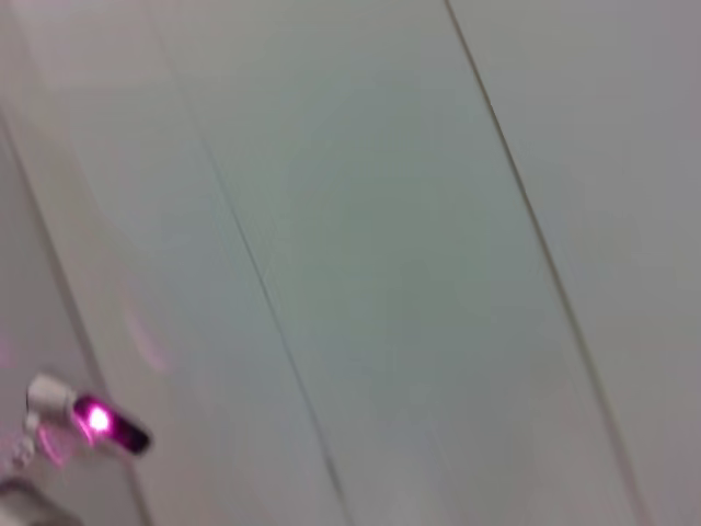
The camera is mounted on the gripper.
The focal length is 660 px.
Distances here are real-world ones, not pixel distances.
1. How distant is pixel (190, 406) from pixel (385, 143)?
Approximately 64.2 cm.
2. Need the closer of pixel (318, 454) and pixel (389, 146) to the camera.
The closer one is pixel (389, 146).
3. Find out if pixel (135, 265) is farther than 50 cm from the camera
yes
